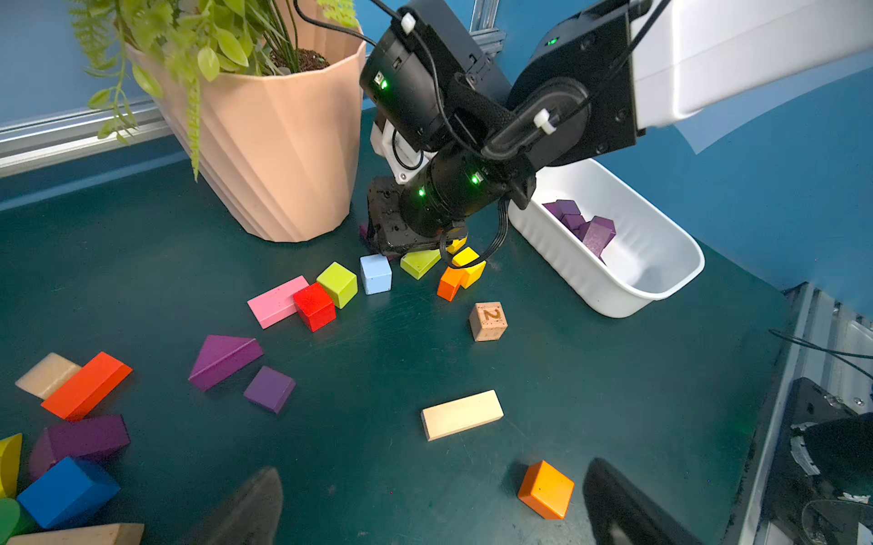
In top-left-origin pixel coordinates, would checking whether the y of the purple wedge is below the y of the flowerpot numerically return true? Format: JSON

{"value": "no"}

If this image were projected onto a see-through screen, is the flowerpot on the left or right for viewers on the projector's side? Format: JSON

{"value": "left"}

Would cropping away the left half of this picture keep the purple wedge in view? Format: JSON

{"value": "no"}

